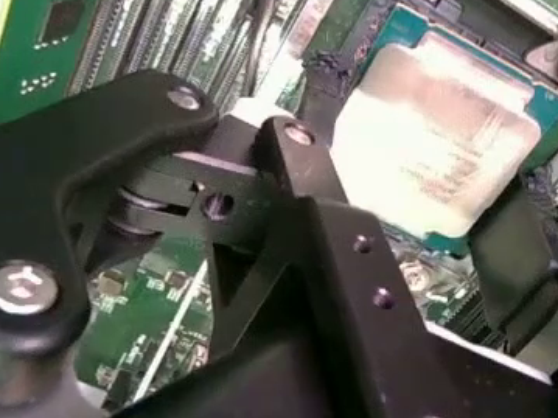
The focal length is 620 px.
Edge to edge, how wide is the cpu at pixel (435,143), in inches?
1.6
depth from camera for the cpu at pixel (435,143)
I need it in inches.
5.4
